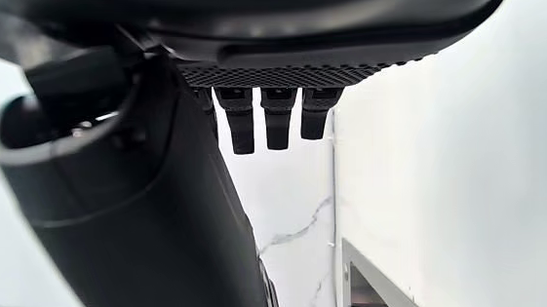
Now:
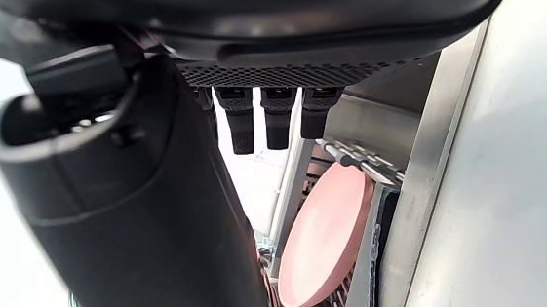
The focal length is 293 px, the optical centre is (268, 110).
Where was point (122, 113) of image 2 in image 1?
on the gripper
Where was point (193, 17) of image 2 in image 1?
on the gripper
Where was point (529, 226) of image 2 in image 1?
out of view
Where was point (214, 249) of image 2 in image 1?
on the gripper
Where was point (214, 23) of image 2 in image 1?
on the gripper
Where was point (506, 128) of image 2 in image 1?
out of view
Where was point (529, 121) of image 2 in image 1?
out of view
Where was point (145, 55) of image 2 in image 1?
on the gripper
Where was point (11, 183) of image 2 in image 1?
on the gripper
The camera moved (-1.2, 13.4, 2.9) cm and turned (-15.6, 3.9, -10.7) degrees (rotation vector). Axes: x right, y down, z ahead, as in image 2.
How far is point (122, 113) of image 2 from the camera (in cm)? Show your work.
In image 1: it moves with the camera, so can't triangulate
Depth ~ 5.1 cm
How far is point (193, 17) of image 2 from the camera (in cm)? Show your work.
In image 1: it moves with the camera, so can't triangulate
Depth ~ 5.2 cm
